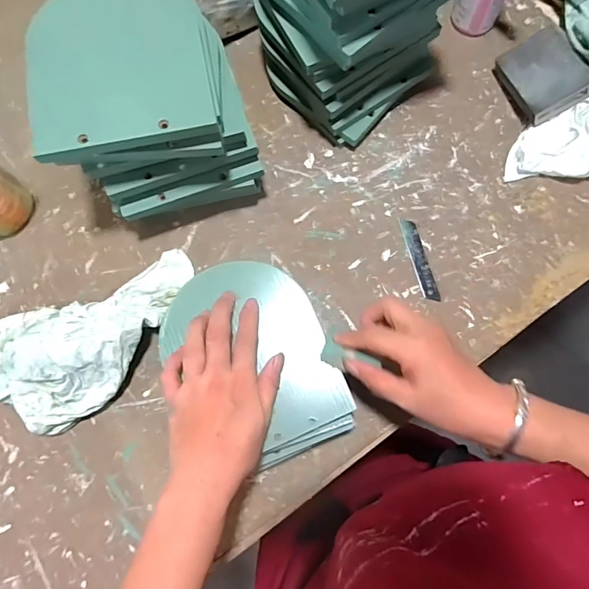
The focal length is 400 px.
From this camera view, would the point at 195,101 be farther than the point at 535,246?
No

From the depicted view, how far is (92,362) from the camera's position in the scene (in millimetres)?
405

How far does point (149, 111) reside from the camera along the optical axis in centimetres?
34.8

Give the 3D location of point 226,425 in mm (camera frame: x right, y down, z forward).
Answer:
(-52, 104, 327)

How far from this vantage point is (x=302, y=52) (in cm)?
39.5

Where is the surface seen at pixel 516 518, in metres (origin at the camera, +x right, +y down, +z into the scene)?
(0.117, 0.117, 0.203)

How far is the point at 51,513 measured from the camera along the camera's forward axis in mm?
420

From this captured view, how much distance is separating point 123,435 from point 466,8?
648 millimetres

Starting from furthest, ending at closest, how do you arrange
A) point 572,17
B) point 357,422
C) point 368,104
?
point 572,17 > point 368,104 > point 357,422

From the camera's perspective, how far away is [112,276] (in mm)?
473

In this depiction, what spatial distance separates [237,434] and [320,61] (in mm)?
355

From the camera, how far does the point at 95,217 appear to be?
49.2 cm

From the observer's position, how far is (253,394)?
34.2 centimetres

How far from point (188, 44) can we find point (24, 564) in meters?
0.505

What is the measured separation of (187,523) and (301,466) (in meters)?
0.148

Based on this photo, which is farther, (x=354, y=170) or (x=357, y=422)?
(x=354, y=170)

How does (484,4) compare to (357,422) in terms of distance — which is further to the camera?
(484,4)

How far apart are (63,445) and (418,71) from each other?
57.6cm

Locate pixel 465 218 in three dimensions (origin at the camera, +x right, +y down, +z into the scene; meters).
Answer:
(0.205, -0.090, 0.463)

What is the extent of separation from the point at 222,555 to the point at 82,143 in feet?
1.291

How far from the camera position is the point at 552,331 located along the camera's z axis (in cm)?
130.2

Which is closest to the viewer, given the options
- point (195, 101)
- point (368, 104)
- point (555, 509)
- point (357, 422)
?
point (555, 509)

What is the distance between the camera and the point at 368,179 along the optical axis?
481 mm
